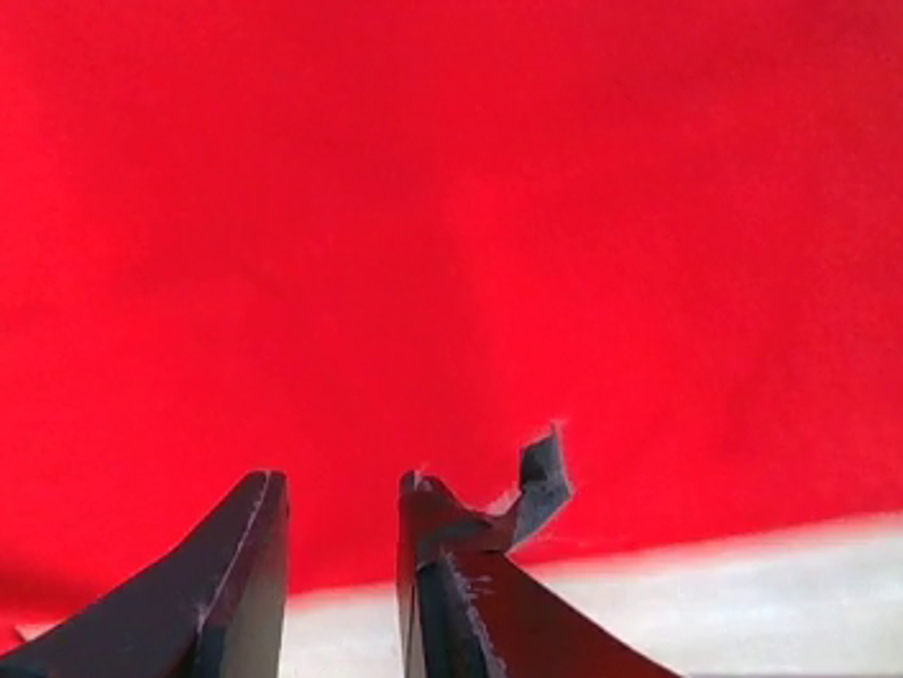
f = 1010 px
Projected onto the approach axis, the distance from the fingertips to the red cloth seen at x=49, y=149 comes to 18.0 centimeters.
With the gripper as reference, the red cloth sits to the left.
